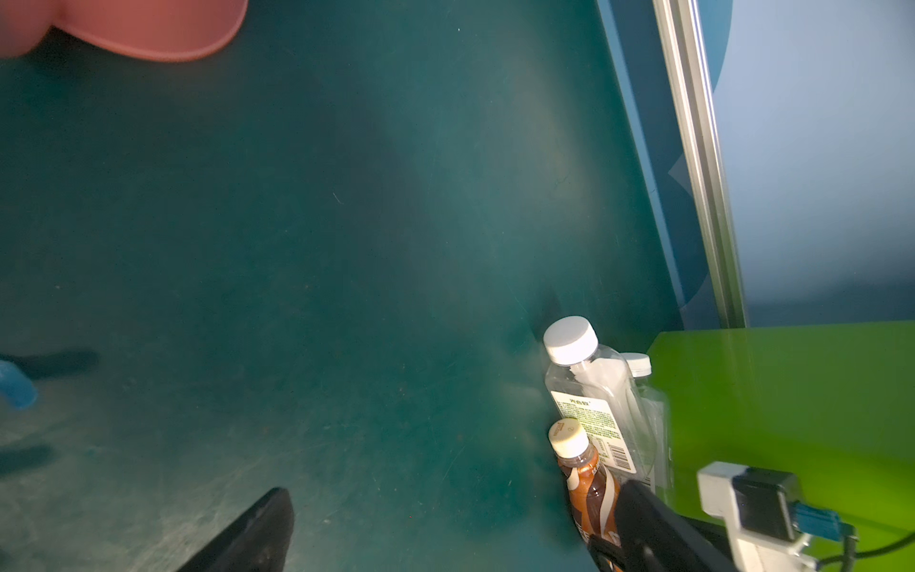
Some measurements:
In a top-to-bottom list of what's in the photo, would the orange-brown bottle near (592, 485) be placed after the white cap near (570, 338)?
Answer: yes
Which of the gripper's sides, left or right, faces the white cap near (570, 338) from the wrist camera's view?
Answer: right
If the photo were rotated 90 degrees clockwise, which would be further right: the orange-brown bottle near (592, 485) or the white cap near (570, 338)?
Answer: the white cap
